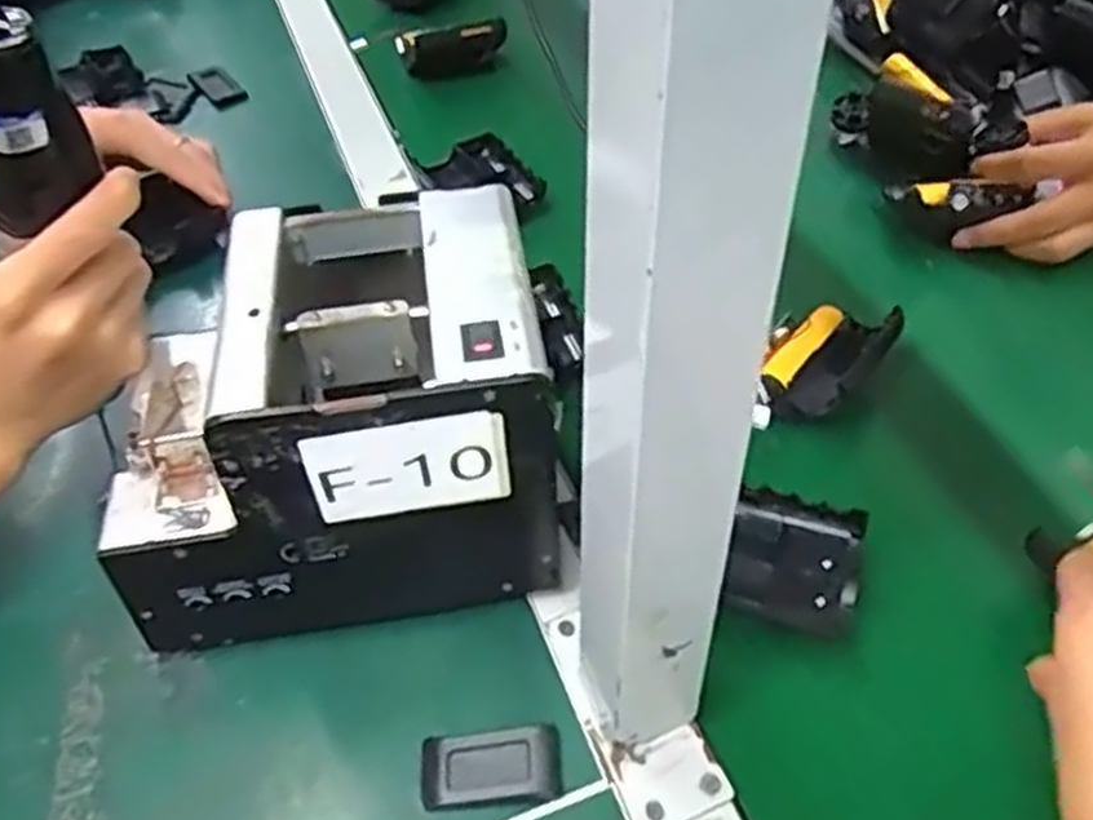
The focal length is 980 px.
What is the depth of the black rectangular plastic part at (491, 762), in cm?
39.8
